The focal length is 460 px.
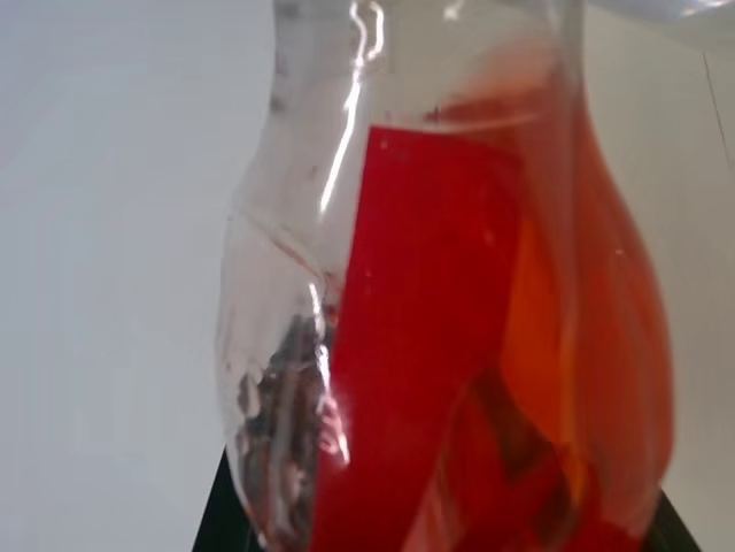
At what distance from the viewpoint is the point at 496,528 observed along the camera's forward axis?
55 mm

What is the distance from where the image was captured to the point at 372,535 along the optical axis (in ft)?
0.179

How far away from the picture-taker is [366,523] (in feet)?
0.181

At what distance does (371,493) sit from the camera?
0.188 feet

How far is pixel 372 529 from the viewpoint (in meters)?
0.055

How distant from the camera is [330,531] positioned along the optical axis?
5.5 centimetres

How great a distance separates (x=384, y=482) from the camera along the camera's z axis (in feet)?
0.192
